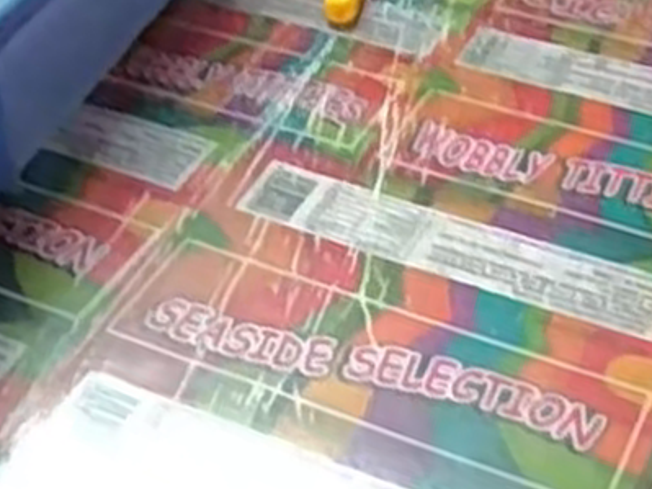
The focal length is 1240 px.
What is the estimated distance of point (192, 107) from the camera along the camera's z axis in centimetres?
49.3

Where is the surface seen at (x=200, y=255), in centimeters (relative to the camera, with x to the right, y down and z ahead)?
(-4.2, 0.4, 42.9)

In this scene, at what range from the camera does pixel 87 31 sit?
475 mm

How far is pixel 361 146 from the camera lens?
0.47 meters

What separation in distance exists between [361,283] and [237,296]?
0.135 ft

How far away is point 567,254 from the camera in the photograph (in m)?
0.42

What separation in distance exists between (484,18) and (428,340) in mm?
189

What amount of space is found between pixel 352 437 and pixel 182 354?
0.06 m

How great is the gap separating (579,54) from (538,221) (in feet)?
0.35

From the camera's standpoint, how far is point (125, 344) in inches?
15.80

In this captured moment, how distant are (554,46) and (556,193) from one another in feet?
0.30

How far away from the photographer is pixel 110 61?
506 millimetres

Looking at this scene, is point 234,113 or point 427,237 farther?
point 234,113

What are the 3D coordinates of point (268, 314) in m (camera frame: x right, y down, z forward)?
(-0.018, 0.023, 0.408)

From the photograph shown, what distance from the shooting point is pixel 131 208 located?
449 mm

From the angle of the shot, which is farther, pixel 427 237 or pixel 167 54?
pixel 167 54

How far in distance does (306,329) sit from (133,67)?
0.536 feet

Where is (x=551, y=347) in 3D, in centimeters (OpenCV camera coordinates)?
(7.1, 3.3, 38.9)

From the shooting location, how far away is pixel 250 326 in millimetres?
404

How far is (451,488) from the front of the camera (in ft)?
1.15
